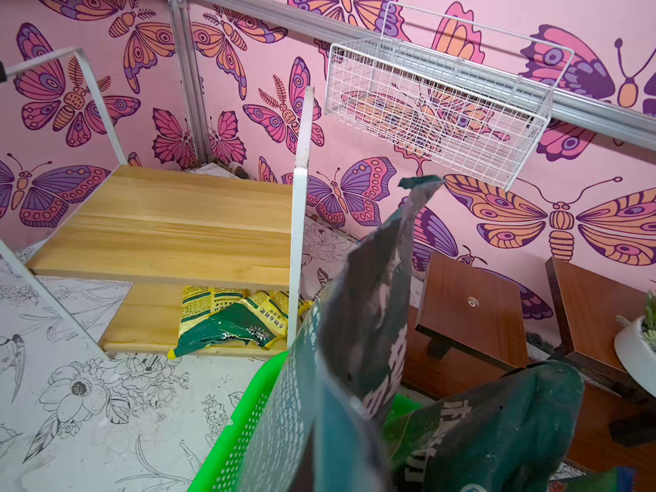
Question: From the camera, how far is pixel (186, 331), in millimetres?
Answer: I'd estimate 444 millimetres.

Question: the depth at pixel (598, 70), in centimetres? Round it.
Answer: It's roughly 35 centimetres from the lens.

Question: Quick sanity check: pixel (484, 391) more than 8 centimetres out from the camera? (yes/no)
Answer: yes

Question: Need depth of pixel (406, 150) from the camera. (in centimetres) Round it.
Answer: Approximately 55 centimetres.

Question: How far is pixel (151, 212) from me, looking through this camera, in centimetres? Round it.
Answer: Maybe 39 centimetres.

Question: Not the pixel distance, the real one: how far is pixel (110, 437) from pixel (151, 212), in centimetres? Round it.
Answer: Close to 29 centimetres.

